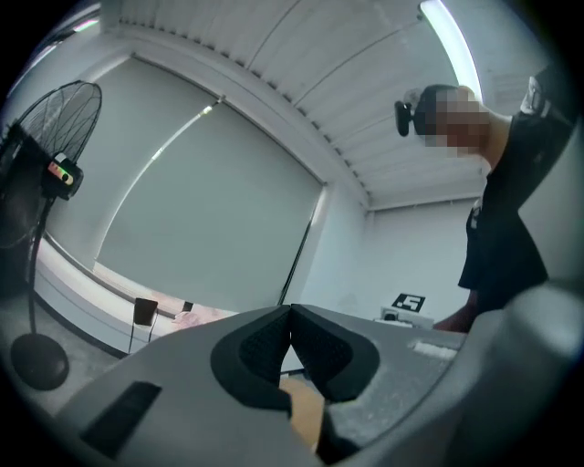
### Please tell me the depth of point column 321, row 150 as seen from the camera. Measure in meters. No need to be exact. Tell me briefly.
Looks like 1.5 m.

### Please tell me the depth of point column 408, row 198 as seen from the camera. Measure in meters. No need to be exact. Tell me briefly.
Looks like 1.8 m.

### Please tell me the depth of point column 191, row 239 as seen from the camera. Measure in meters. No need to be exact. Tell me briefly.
Looks like 1.0 m.

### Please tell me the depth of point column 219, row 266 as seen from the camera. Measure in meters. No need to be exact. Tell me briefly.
Looks like 1.1 m.

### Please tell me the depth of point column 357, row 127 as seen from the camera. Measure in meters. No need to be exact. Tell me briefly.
Looks like 1.3 m.

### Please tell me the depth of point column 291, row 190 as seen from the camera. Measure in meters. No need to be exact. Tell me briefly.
Looks like 1.6 m.

